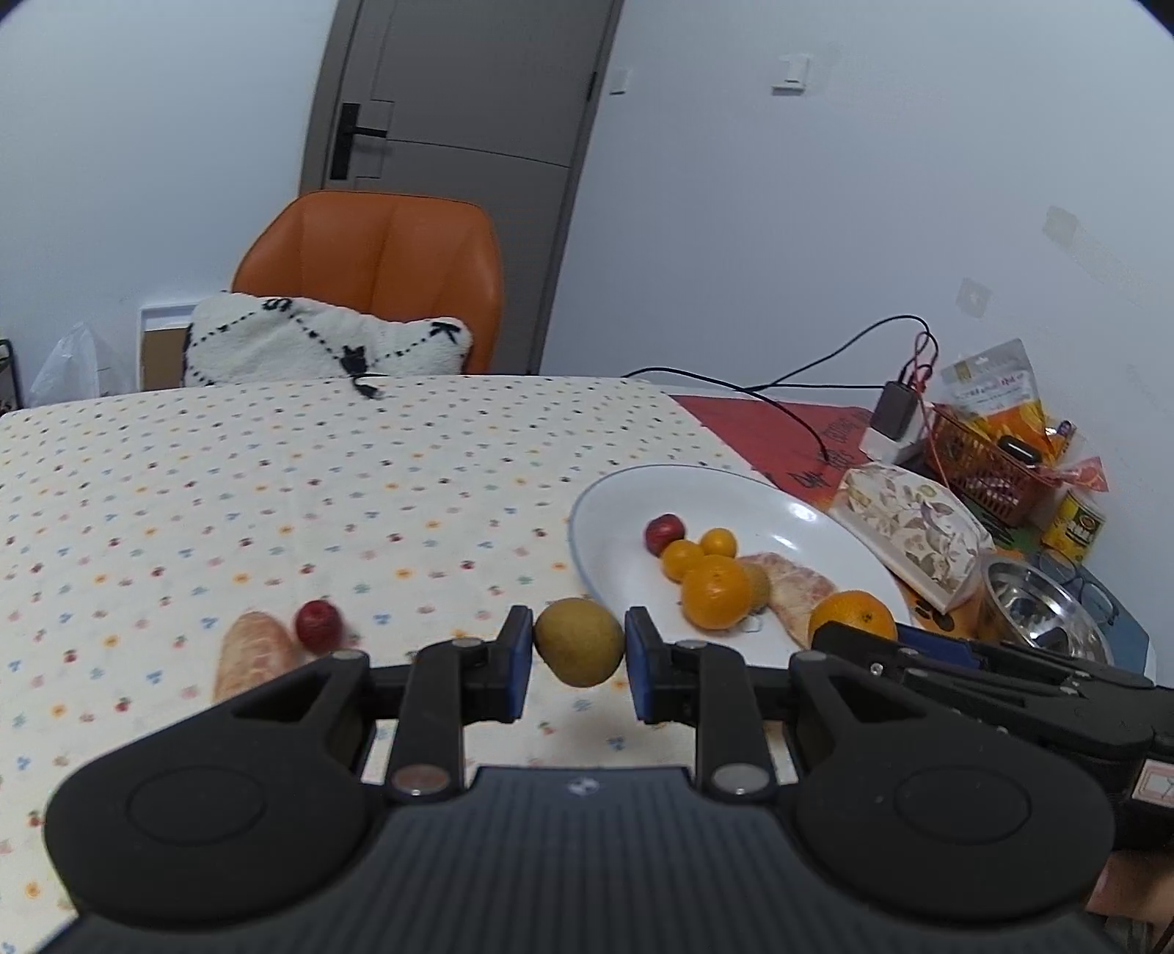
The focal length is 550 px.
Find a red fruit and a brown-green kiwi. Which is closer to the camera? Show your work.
Red fruit: at (318, 622), depth: about 21.0 cm
Brown-green kiwi: at (580, 641), depth: about 13.7 cm
Depths: 13.7 < 21.0
Answer: brown-green kiwi
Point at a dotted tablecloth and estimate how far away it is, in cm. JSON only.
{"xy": [221, 485], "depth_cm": 29.6}
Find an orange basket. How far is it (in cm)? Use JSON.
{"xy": [984, 470], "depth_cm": 56.8}
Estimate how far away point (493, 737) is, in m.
0.203
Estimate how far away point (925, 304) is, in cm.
72.9
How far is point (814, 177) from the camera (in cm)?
86.9
